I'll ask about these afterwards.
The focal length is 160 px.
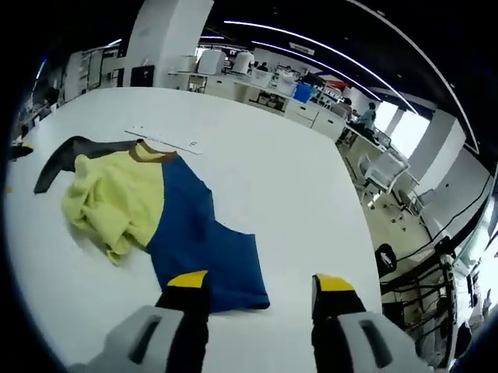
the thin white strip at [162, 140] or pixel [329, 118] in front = thin white strip at [162, 140]
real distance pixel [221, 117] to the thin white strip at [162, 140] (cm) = 28.4
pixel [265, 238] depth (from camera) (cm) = 24.8
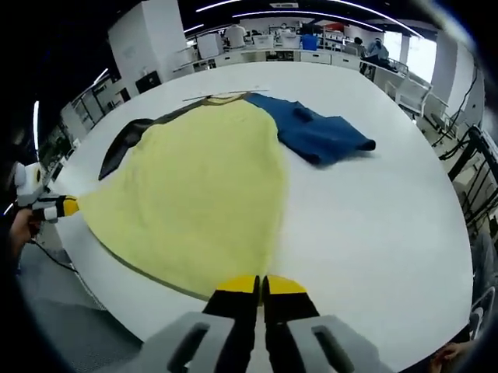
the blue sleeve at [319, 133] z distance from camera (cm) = 22.2
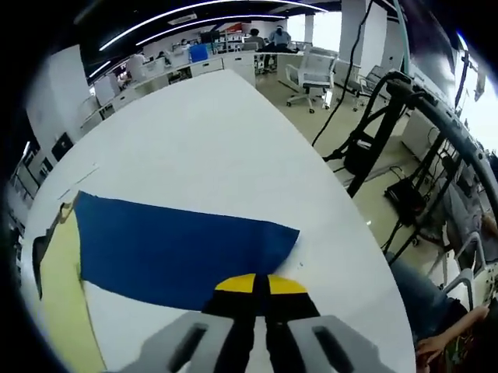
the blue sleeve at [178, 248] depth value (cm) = 13.2
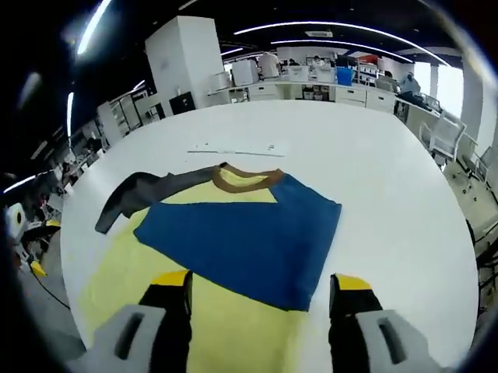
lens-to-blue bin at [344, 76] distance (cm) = 141.5
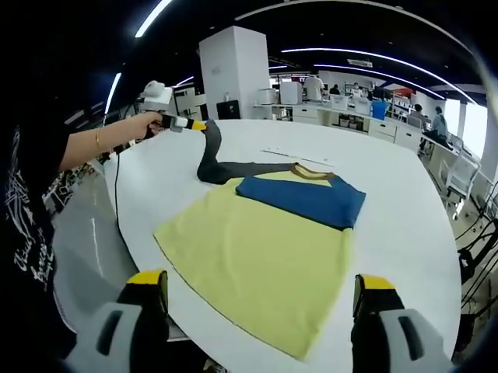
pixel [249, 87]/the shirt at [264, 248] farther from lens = pixel [249, 87]
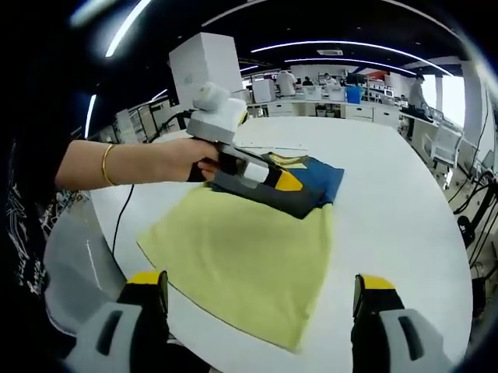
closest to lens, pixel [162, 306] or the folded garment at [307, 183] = pixel [162, 306]
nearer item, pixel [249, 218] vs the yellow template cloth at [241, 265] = yellow template cloth at [241, 265]
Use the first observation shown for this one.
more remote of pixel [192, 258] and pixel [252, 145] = pixel [252, 145]
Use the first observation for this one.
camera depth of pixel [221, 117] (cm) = 55.4
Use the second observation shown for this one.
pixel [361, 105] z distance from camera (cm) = 31.1
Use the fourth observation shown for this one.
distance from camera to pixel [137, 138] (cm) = 87.9
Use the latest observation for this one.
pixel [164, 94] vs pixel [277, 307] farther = pixel [164, 94]
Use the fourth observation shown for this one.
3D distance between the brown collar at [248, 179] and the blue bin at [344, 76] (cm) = 219.4
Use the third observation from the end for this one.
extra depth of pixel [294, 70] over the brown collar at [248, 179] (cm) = 127.0
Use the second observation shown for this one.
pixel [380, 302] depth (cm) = 10.0
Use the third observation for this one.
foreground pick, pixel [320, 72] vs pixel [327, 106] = pixel [320, 72]
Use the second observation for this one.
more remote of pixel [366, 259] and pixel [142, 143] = pixel [142, 143]
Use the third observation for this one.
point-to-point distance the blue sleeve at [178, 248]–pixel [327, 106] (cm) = 248.7
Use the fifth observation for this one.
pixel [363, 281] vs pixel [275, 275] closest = pixel [363, 281]
